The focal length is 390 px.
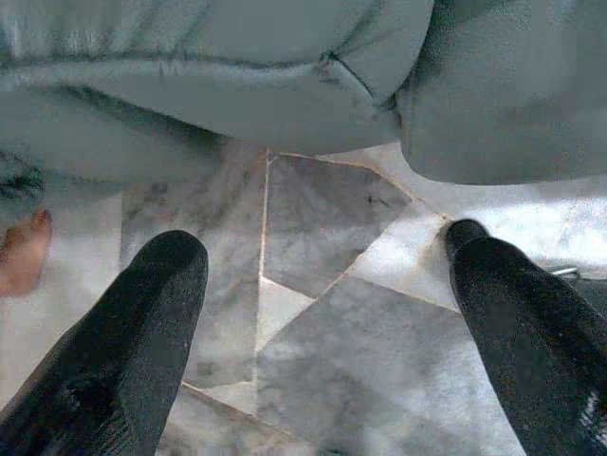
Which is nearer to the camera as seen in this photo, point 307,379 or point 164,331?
point 164,331

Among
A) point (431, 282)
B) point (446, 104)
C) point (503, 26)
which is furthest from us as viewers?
point (431, 282)

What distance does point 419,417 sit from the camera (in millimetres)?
604

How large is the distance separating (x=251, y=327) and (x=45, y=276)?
47.2 cm

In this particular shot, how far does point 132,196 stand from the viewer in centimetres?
70.9

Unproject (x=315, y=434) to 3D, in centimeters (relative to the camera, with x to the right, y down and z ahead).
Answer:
(1.3, 34.5, 64.6)

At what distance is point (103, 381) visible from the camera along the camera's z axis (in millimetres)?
57

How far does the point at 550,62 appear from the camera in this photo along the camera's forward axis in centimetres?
16.0

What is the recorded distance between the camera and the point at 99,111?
0.305 m

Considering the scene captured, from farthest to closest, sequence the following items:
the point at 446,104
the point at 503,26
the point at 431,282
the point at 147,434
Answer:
the point at 431,282, the point at 446,104, the point at 503,26, the point at 147,434

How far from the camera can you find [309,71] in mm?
162

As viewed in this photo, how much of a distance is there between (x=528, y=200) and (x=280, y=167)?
381 millimetres

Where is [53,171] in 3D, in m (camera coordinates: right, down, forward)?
(-0.280, -0.064, 0.421)

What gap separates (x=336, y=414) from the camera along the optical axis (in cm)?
63.7

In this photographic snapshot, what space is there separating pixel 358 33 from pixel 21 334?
0.964 m

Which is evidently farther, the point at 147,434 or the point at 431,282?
the point at 431,282

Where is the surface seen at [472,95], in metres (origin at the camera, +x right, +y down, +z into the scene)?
(0.079, -0.064, 0.182)

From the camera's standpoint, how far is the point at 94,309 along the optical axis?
69mm

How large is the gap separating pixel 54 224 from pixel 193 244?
0.831m

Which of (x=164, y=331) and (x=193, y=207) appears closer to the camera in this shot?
(x=164, y=331)

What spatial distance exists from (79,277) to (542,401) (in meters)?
0.857

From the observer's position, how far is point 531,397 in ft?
0.231

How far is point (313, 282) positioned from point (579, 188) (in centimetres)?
41.4
